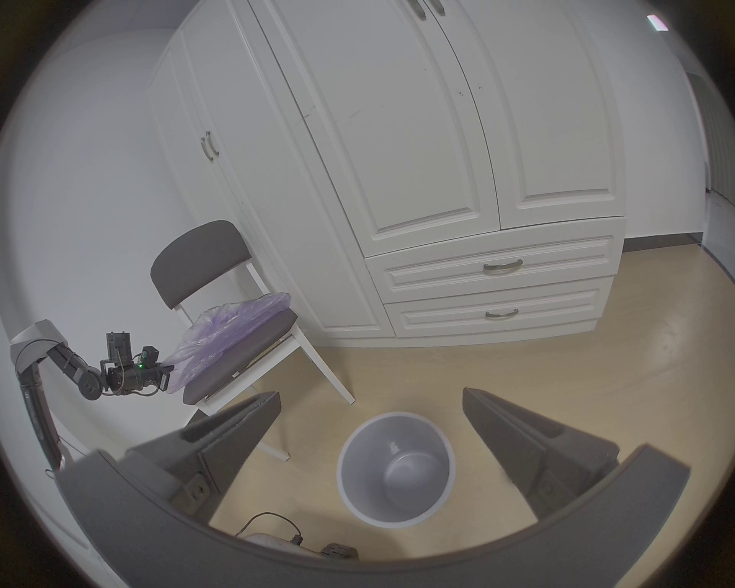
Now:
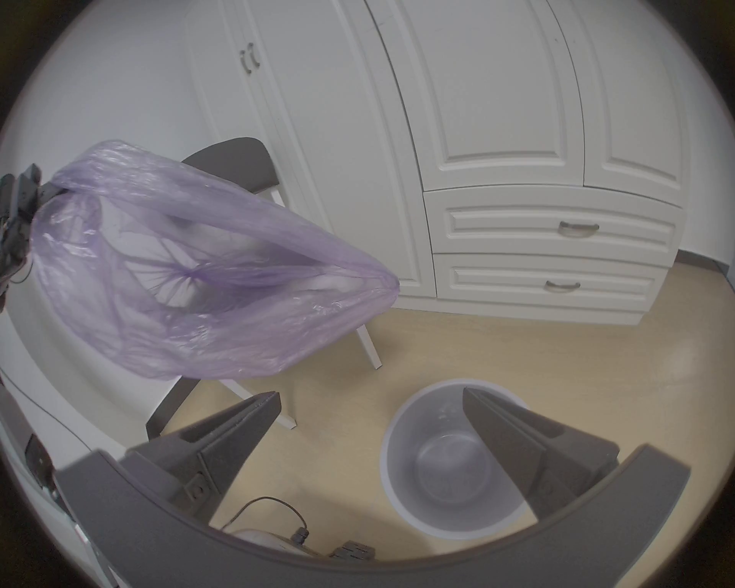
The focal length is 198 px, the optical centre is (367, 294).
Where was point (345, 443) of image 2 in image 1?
[329, 467]
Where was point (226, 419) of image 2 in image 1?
on the gripper
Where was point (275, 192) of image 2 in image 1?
[249, 265]
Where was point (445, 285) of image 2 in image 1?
[400, 327]
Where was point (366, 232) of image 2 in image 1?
[328, 291]
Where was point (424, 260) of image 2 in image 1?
[378, 309]
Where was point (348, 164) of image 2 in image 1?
[303, 240]
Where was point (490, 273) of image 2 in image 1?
[435, 313]
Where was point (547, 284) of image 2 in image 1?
[487, 315]
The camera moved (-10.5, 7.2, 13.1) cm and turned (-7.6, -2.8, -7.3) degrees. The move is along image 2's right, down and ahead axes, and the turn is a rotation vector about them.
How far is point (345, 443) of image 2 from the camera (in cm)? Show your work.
In image 1: (329, 467)
Lens distortion: too large to triangulate
Estimated depth: about 45.9 cm
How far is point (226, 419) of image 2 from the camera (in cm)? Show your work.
In image 1: it moves with the camera, so can't triangulate
Estimated depth: about 5.6 cm
